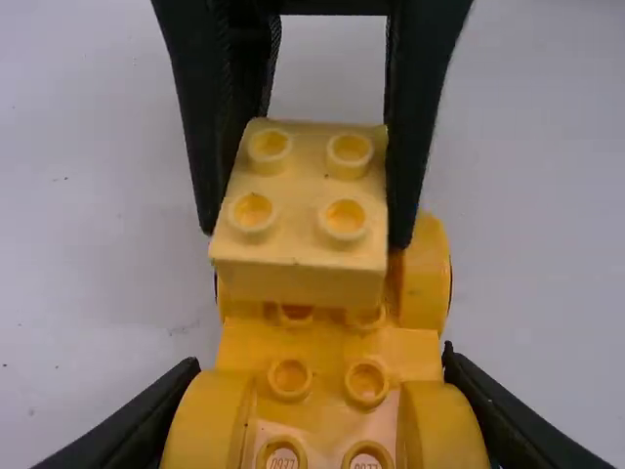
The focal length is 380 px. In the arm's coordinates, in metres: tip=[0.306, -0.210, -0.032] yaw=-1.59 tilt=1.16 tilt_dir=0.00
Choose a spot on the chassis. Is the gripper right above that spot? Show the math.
Chassis: at (328, 351)
Going straight down, the gripper lands at: (322, 376)
Offset right in the picture ≈ 0.002 m
Offset up in the picture ≈ 0.002 m
Picture right, in the arm's axes = (cos(yaw), sin(yaw)) = (cos(-1.59), sin(-1.59)) = (-0.019, -1.000)
Picture up, in the arm's axes = (-sin(yaw), cos(yaw)) = (1.000, -0.019)
Move = offset right · picture right + offset up · picture up = 0.002 · (-0.019, -1.000) + 0.002 · (1.000, -0.019) = (0.002, -0.002) m
New position = tip + move = (0.306, -0.210) + (0.002, -0.002) = (0.308, -0.212) m
Distance to move = √(0.002² + (-0.002)²) = 0.003 m
Lined up (within 0.02 m)? 0.003 < 0.02, so yes
